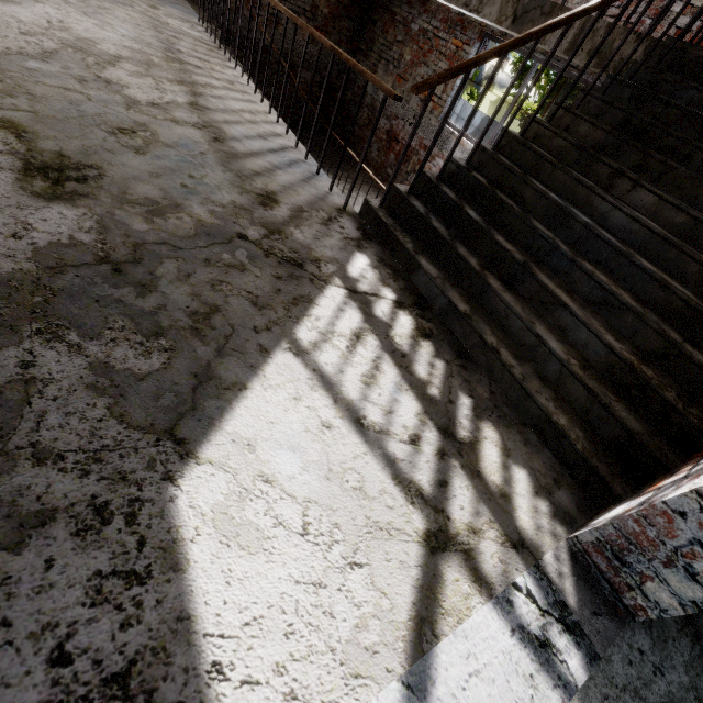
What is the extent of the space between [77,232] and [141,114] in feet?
5.18

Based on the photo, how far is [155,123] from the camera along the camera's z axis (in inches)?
99.9

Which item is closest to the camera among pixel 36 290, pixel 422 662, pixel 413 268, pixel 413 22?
pixel 422 662

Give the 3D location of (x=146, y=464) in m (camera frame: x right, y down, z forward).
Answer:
(-0.61, 0.33, 1.04)

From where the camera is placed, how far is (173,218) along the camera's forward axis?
187 centimetres

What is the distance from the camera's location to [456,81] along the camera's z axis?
6.44 metres

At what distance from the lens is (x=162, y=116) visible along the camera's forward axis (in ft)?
8.70

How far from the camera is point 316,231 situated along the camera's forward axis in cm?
235

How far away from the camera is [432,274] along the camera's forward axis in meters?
2.22

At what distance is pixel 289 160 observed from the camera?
299 centimetres

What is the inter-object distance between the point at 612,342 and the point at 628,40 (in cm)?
326

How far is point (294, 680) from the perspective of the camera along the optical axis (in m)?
0.84

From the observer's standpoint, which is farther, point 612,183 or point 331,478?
point 612,183

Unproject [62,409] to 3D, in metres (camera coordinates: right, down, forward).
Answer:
(-0.87, 0.17, 1.05)

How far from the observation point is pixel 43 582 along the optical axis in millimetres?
799

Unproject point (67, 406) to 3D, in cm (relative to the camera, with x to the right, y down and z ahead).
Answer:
(-86, 17, 106)

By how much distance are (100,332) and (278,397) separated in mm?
677

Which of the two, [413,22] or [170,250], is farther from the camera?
[413,22]

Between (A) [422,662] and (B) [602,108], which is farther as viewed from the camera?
(B) [602,108]

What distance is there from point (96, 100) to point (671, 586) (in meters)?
3.99

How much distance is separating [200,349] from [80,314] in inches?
16.9

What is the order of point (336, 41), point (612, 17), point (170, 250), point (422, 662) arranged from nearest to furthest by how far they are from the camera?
point (422, 662), point (170, 250), point (612, 17), point (336, 41)

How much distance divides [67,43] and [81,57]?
282mm
